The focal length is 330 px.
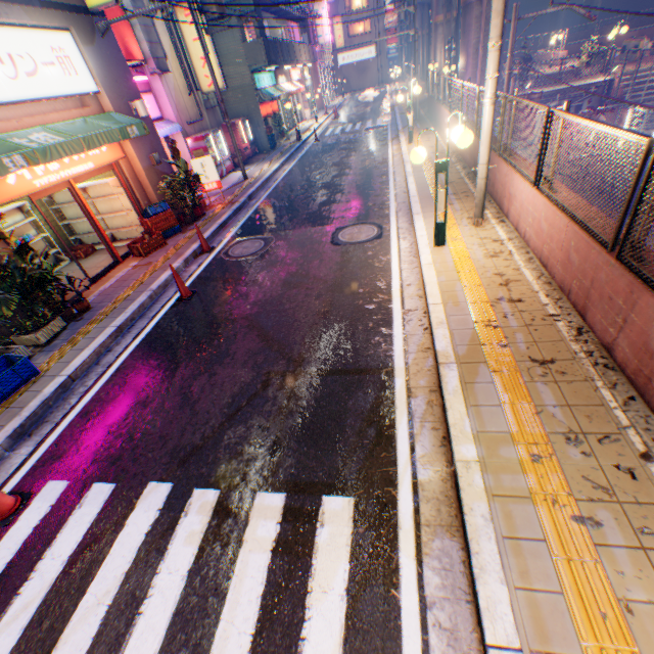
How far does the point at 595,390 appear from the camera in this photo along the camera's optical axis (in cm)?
365

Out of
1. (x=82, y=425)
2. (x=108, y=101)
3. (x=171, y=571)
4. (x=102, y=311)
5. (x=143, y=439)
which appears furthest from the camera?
(x=108, y=101)

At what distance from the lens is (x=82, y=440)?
15.7ft

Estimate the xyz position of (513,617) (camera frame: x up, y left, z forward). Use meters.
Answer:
(-2.10, -1.35, 2.37)

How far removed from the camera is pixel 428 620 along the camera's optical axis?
2586 mm

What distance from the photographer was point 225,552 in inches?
128

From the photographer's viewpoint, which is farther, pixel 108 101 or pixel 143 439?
pixel 108 101

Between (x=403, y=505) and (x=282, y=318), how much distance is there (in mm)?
3951

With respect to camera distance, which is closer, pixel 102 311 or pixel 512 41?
pixel 102 311

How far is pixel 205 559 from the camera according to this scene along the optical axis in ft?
10.6

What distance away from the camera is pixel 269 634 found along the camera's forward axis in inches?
107

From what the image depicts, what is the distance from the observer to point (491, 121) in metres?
6.11

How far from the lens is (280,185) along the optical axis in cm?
1458

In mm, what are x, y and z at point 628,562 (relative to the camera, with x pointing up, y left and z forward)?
(-1790, -2294, 2484)

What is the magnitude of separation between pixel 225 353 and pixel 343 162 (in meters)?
13.2

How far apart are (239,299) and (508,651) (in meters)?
6.51

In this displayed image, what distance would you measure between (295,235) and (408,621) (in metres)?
8.70

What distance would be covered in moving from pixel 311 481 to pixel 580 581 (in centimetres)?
241

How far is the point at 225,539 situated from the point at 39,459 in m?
3.34

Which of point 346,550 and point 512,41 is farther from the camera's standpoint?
point 512,41

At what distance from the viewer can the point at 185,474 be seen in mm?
4027

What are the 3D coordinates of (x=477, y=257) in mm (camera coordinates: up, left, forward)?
(1356, -2920, 6336)

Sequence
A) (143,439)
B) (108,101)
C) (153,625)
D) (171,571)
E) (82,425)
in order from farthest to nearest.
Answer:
1. (108,101)
2. (82,425)
3. (143,439)
4. (171,571)
5. (153,625)
